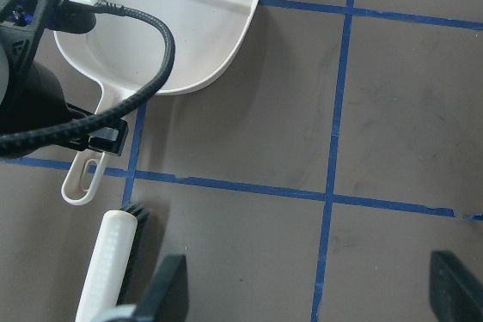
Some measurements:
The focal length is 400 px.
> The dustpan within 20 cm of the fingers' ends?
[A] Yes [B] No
B
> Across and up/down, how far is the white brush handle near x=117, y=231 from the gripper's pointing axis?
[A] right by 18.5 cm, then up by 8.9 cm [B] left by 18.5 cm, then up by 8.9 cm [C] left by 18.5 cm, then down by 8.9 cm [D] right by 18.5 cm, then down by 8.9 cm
C
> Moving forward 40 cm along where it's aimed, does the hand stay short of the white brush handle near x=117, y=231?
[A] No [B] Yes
A
